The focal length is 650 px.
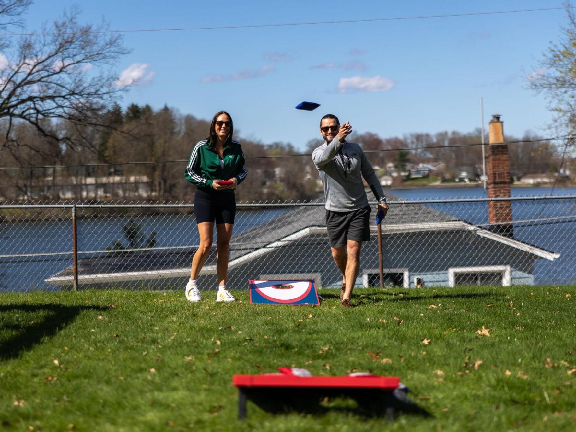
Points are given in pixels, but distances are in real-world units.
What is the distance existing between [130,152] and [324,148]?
29.3 meters

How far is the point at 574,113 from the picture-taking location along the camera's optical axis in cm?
1884

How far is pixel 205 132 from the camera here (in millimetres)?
45221

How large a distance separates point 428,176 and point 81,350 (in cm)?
3530

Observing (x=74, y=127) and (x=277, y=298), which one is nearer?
(x=277, y=298)

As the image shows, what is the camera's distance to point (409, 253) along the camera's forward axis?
60.9 ft

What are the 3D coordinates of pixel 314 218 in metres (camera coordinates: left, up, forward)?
(-0.77, -0.07, 18.71)

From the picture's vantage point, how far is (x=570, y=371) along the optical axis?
432cm

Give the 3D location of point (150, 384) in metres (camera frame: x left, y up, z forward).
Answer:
(0.84, -1.03, 4.00)

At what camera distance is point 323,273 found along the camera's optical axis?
17.9m

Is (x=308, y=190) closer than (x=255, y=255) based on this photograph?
No

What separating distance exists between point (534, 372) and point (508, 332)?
1.21m

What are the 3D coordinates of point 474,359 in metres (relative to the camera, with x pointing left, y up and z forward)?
(-1.31, -1.01, 4.57)

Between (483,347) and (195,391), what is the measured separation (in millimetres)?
2285

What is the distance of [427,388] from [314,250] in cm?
1391

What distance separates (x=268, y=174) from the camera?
3970 centimetres

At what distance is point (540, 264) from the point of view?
23058mm

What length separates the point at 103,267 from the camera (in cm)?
1711

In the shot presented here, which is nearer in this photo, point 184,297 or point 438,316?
point 438,316

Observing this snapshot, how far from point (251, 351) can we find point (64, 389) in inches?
52.5

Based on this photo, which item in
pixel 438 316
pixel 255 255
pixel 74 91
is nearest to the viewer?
pixel 438 316

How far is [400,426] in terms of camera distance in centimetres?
335

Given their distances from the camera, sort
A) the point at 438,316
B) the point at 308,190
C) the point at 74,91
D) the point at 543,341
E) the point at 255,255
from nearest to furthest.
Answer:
the point at 543,341
the point at 438,316
the point at 255,255
the point at 74,91
the point at 308,190
